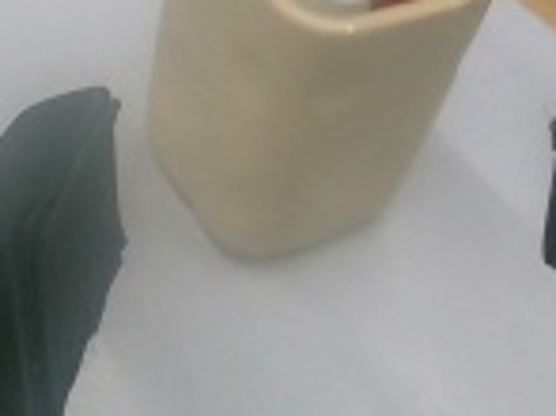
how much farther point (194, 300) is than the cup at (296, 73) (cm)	6
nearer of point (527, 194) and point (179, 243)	point (179, 243)
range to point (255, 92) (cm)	23
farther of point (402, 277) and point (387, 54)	point (402, 277)
